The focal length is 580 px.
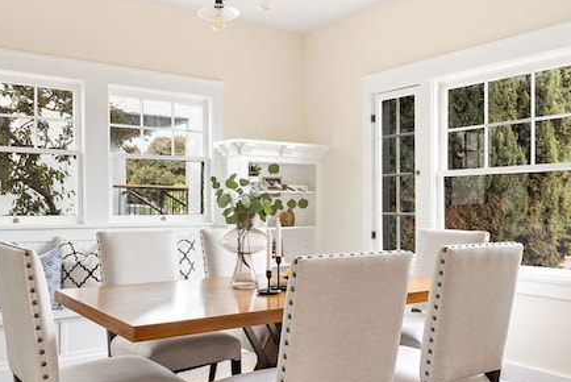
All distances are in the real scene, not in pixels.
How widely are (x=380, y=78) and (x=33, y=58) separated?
2.63 m

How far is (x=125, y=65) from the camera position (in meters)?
4.45

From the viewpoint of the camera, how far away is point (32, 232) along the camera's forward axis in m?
4.00

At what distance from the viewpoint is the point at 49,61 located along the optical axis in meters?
4.10

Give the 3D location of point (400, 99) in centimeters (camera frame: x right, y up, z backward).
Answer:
(91, 72, -464)

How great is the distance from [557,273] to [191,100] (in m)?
3.06

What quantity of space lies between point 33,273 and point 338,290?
1.00m

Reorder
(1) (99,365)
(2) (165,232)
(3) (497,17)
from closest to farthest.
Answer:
(1) (99,365)
(2) (165,232)
(3) (497,17)

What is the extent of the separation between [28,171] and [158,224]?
1.05m

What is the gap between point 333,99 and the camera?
5.23m

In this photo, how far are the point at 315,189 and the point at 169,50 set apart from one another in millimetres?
1748

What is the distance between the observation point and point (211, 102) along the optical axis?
4.93 meters

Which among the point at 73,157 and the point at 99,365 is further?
the point at 73,157

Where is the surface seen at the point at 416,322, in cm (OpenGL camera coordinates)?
(73, -73, -322)

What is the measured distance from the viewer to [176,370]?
275 centimetres

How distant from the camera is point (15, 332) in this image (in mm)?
2026

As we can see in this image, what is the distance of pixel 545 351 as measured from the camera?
3593 millimetres

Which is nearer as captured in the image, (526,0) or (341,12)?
(526,0)

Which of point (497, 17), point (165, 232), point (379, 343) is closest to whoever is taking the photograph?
point (379, 343)

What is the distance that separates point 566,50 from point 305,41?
8.35 feet

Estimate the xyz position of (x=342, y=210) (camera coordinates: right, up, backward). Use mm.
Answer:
(503, -171, -5104)

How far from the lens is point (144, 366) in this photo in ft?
7.40

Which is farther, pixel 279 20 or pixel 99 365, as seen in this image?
pixel 279 20
